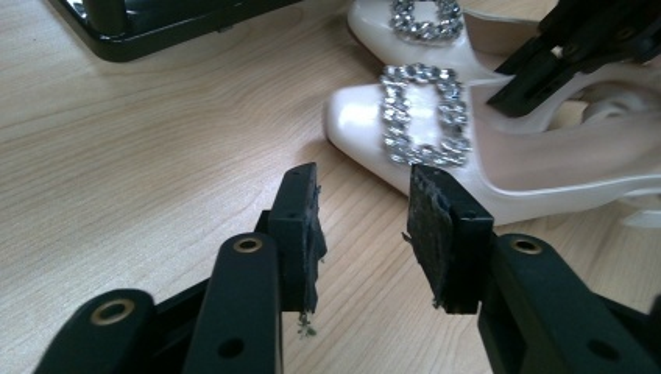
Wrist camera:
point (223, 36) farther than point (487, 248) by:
129mm
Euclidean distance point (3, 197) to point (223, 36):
133mm
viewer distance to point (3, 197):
131mm
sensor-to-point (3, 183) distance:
133mm
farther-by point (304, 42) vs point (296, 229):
149mm
